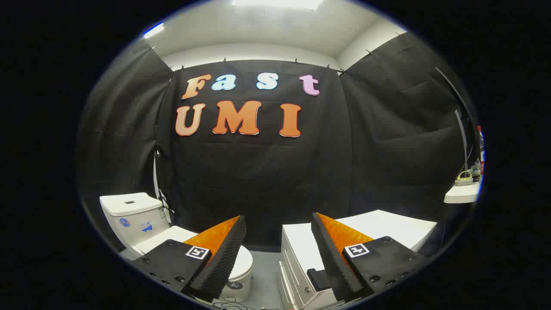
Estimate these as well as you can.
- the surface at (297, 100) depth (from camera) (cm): 109
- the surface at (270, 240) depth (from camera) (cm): 107
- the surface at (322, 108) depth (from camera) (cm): 110
